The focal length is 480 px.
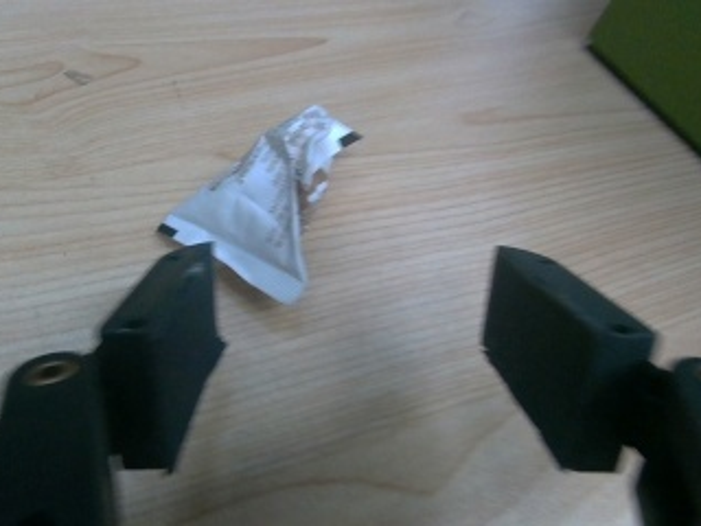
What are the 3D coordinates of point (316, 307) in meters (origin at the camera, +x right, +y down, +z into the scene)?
(-0.010, 0.012, 0.129)

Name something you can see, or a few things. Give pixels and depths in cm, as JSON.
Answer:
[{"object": "white sachet", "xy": [268, 202], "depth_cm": 11.9}]

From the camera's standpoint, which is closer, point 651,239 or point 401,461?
point 401,461

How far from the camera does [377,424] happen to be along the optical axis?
11.6cm

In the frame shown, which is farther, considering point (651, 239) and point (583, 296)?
point (651, 239)

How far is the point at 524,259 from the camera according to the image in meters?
0.092

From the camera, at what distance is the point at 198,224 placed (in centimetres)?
12.5

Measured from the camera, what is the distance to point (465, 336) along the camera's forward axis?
5.24 inches

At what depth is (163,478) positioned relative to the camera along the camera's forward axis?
0.330 ft

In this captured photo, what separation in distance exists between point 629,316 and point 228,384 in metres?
0.084

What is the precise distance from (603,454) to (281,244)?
77mm

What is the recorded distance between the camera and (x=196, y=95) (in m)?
0.164

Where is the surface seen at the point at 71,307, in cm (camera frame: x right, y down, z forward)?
(-7.2, 1.2, 11.6)

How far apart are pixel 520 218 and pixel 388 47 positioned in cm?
9.2

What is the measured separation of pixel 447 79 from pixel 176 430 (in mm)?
168

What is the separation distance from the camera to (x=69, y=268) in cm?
12.2

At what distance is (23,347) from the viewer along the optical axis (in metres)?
0.109
